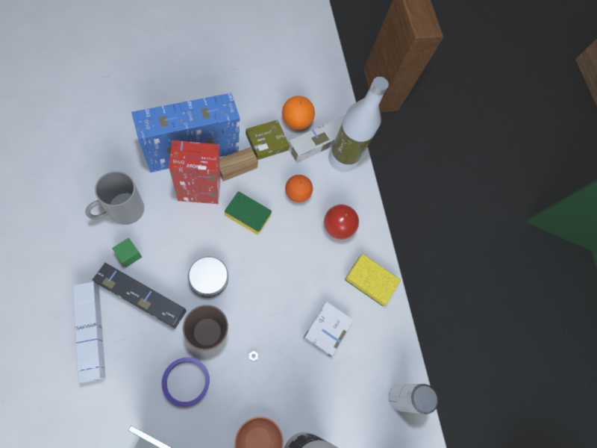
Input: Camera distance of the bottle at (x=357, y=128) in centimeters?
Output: 94.5
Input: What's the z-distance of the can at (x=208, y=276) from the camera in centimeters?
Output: 95.1
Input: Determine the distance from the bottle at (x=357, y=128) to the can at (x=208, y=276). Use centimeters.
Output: 44.1
